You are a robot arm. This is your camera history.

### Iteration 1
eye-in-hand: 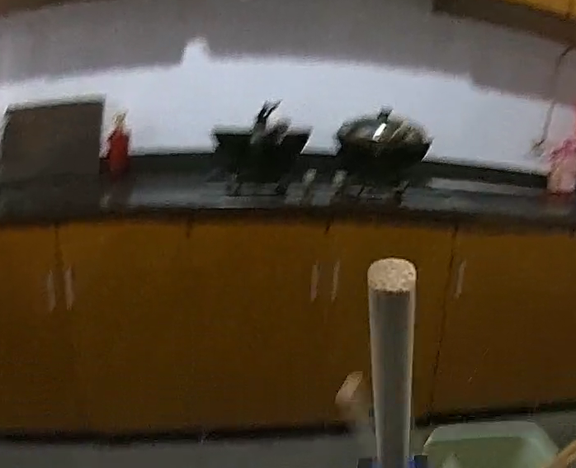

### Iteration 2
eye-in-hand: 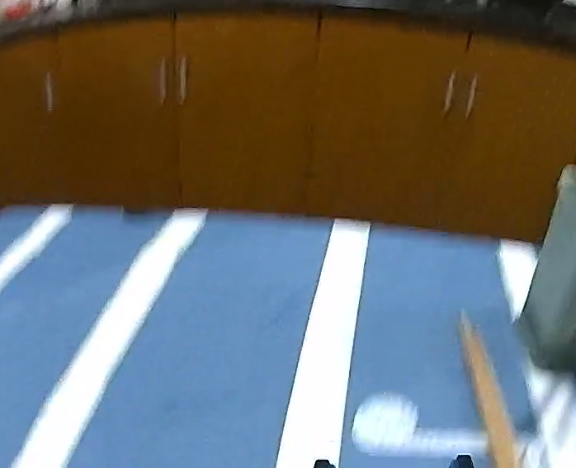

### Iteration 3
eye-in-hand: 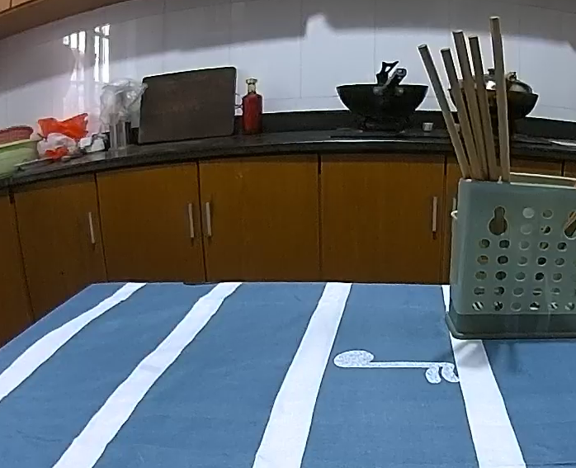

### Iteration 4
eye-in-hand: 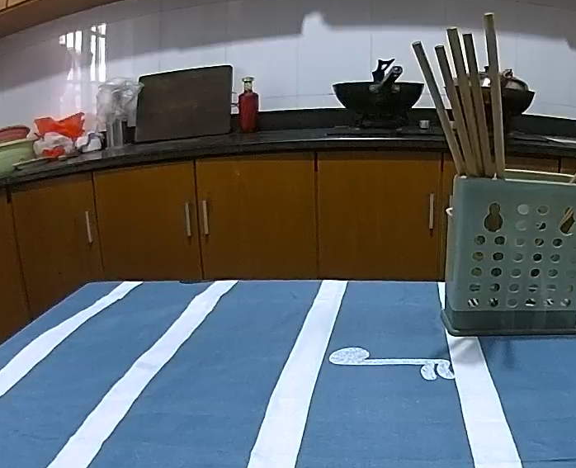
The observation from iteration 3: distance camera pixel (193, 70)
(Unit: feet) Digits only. 6.9
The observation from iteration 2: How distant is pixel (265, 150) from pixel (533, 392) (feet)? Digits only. 4.1
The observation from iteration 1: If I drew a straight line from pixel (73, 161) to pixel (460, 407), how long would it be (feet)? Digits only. 5.5
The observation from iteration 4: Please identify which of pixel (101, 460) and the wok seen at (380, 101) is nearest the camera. pixel (101, 460)
